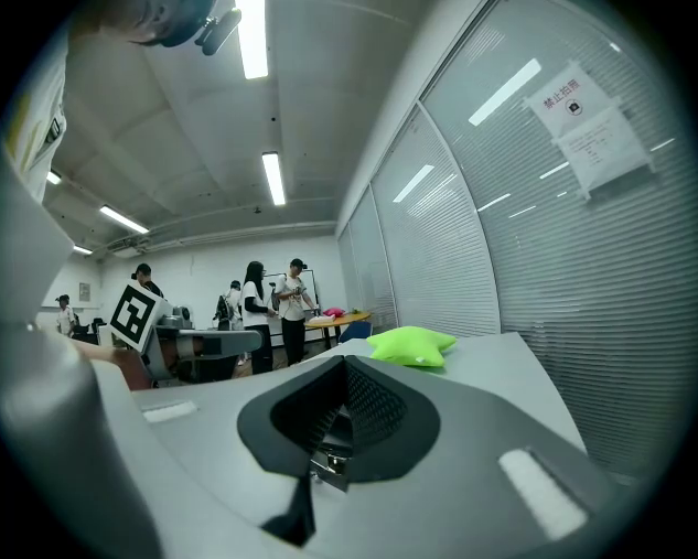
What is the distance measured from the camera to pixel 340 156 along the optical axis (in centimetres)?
263.1

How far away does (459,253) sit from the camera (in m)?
0.889

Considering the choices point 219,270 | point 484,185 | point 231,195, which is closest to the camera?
point 484,185

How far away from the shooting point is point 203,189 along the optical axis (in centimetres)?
257.0

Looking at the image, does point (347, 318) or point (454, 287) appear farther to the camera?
point (347, 318)

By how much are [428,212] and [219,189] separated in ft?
13.000

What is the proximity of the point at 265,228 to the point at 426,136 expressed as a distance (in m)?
3.388

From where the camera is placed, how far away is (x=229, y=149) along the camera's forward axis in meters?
1.966

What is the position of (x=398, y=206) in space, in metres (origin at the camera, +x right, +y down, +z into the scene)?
(0.456, -0.668, 1.424)

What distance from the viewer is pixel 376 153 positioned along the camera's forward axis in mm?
1552

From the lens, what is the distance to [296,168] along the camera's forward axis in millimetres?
2769

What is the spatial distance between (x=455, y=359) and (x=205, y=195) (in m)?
4.731

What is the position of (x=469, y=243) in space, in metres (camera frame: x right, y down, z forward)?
(0.676, -0.203, 0.809)

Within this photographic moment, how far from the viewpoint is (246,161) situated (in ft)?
7.645

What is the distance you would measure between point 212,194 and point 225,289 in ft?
7.167

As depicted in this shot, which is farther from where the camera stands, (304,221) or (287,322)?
(304,221)

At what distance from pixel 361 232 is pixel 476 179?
6.001 ft

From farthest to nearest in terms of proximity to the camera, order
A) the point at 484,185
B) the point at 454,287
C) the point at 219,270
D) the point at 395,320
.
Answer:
the point at 219,270 → the point at 395,320 → the point at 454,287 → the point at 484,185

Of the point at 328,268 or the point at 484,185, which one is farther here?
the point at 328,268

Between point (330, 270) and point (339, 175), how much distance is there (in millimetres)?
2079

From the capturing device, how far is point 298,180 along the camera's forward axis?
3104 millimetres

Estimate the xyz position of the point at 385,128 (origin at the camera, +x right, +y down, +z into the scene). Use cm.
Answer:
(35.7, -148.2, 127.8)

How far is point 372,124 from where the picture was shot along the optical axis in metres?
1.472
